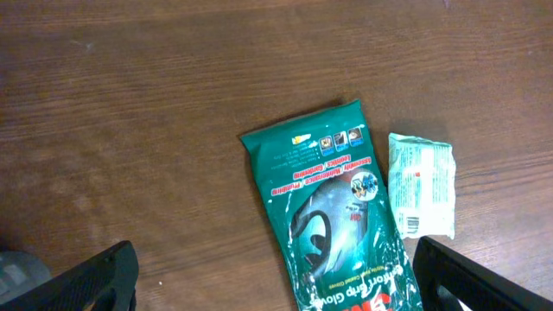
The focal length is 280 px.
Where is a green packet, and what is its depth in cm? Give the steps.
Pixel: (317, 177)
Edge pixels: (276, 239), (389, 204)
Span in pixels = sqrt((389 - 276)**2 + (239 - 204)**2) = 118 px
Real span ~ 13.0 cm
Distance from the camera = focal length * real span / span in pixels = 280 * 13.0 / 118 = 30.8 cm
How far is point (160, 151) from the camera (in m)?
0.293
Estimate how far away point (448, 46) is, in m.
0.362
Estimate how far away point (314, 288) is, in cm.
29.6
